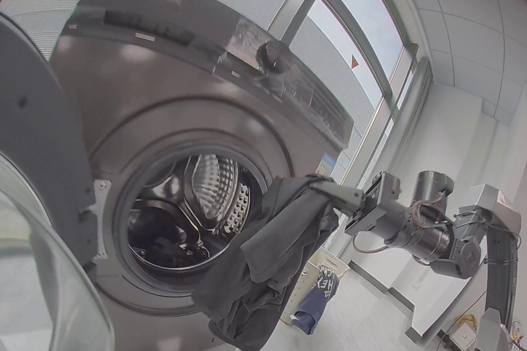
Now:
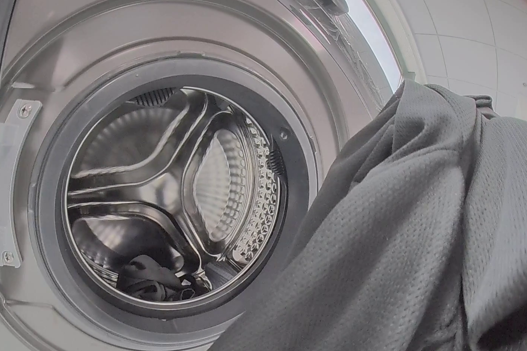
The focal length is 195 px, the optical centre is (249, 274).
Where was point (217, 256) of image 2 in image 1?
[212, 230]
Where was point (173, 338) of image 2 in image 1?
[186, 288]
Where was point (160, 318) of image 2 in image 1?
[177, 277]
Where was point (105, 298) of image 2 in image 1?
[146, 269]
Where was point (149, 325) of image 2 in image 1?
[172, 281]
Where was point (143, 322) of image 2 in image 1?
[168, 280]
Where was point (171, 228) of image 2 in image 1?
[176, 213]
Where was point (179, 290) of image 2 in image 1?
[186, 258]
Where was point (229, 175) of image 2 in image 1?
[219, 172]
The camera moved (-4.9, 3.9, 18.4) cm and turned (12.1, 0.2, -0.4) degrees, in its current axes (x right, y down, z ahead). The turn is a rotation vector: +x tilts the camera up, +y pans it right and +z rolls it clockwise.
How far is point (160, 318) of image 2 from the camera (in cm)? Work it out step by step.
Match in image 1: (177, 277)
Lens distortion: too large to triangulate
Estimated depth ≈ 25.8 cm
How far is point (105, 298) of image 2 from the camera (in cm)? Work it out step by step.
Match in image 1: (146, 269)
Lens distortion: too large to triangulate
Estimated depth ≈ 20.2 cm
